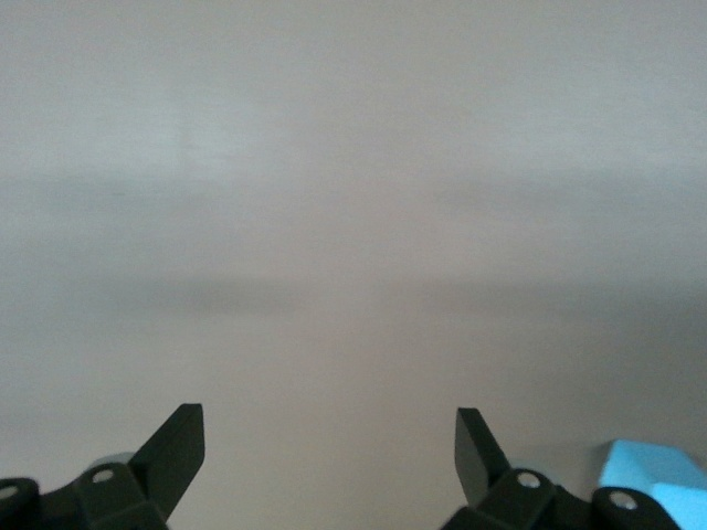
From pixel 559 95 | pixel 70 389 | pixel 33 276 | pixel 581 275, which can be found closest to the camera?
pixel 559 95

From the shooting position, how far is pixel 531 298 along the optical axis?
1.232ft

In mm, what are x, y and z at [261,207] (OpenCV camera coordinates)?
(-83, -54, 371)

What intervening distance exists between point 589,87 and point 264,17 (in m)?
0.262

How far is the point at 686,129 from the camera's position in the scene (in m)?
0.336

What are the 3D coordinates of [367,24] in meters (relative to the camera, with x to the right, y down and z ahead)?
(0.008, -0.192, 0.333)

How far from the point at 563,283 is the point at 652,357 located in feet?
0.355

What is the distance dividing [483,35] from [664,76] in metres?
0.144

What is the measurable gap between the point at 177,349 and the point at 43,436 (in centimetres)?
18.4

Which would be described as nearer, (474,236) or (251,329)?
(474,236)

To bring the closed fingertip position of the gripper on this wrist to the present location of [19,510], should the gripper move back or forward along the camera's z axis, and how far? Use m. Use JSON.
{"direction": "back", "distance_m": 0.072}

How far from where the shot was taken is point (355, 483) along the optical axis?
0.430 m

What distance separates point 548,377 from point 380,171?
0.241 meters

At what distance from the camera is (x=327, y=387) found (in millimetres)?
407

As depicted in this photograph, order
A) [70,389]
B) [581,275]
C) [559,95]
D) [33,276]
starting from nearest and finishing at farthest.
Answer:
[559,95] → [581,275] → [33,276] → [70,389]

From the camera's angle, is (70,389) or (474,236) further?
(70,389)

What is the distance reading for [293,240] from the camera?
0.376 metres

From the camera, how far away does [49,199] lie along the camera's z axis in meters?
0.381

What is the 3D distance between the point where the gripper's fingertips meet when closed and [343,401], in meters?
0.253

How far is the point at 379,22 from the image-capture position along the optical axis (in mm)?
332

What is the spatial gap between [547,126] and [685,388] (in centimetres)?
26.9

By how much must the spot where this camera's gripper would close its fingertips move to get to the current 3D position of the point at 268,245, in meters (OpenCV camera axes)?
(-0.067, -0.084, 0.214)

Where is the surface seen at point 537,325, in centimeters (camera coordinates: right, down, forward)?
(16.1, 4.9, 38.1)

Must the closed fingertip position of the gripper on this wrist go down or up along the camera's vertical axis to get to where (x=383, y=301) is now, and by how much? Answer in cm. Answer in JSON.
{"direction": "up", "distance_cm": 3.3}

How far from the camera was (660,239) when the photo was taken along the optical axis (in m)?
0.356

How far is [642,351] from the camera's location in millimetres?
380

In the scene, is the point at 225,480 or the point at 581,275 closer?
the point at 581,275
